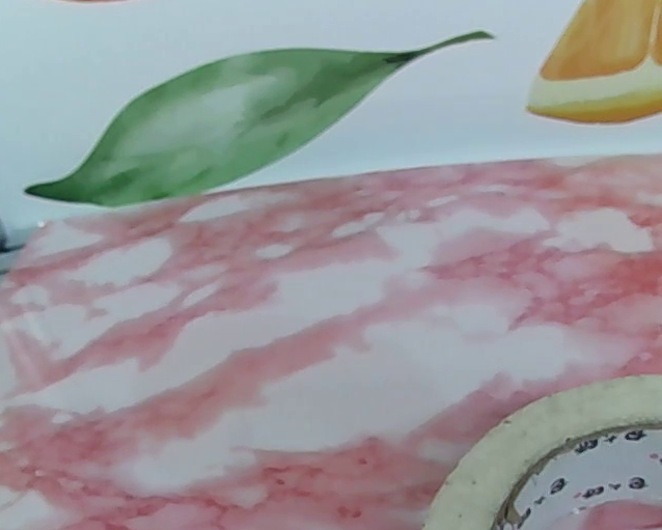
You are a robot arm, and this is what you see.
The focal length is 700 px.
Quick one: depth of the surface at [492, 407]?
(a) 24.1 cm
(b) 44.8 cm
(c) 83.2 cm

a

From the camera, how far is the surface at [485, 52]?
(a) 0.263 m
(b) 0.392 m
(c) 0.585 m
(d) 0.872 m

b

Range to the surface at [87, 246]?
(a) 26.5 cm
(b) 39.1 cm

b

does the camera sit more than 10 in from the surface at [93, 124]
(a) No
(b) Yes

b

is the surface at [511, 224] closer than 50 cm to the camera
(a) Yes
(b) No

a

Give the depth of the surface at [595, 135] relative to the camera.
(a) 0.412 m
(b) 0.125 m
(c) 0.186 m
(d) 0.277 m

a

